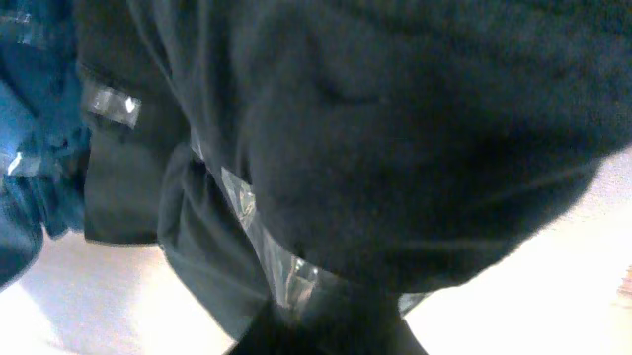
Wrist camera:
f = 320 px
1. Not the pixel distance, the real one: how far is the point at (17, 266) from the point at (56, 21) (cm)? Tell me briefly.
approx 14.6 cm
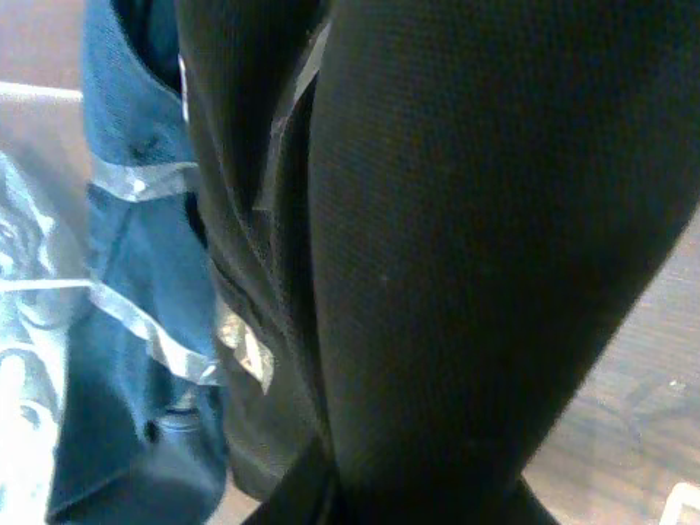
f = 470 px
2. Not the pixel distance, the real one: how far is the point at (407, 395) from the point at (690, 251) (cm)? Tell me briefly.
approx 12.4 cm
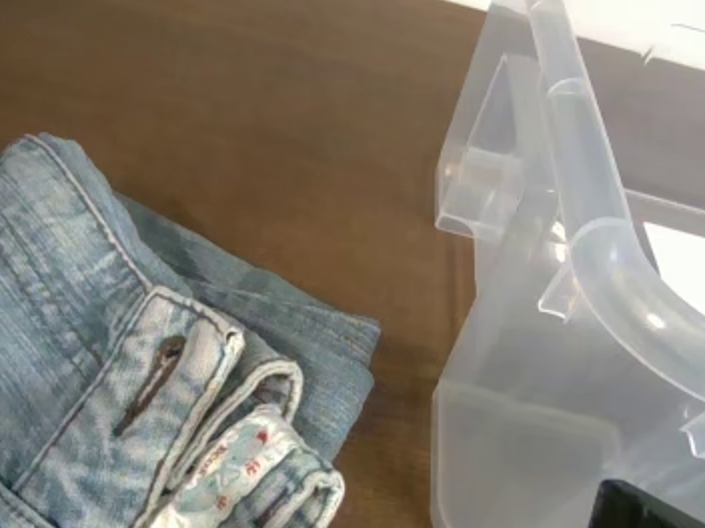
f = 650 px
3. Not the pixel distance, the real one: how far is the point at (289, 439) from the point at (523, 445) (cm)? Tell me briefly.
approx 6.5 cm
